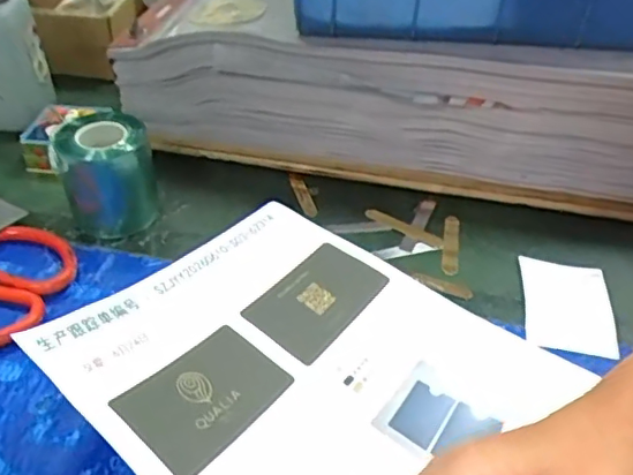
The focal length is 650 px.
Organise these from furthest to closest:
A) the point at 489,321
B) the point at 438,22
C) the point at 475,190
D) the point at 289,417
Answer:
the point at 475,190 → the point at 438,22 → the point at 489,321 → the point at 289,417

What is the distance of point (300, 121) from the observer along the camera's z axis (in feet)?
1.554

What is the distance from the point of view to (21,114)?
50.4cm

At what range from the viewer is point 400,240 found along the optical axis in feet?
1.469

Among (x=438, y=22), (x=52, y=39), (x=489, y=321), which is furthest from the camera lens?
(x=52, y=39)

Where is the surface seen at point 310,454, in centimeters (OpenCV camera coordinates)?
(-0.3, 10.5, 31.2)

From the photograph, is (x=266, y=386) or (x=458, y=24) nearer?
(x=266, y=386)

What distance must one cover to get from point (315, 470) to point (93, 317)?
132 mm

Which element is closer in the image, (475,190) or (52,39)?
(475,190)

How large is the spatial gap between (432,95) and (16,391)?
12.42 inches

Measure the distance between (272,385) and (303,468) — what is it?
1.84 inches

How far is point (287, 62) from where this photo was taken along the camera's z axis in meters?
0.449

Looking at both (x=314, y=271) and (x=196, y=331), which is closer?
(x=196, y=331)

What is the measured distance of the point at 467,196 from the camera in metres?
0.485

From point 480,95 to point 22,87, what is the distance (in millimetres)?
346

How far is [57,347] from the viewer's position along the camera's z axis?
0.295m

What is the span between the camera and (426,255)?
0.439 metres

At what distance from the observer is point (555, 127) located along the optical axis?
446 millimetres

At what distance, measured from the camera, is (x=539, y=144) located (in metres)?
0.455

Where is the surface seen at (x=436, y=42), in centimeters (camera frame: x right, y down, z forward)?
(8.0, -13.1, 43.8)

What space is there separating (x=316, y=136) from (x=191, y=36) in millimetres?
113

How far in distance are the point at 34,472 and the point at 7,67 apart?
0.318 metres

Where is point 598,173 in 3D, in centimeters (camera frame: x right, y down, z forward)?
(19.5, -4.4, 45.8)
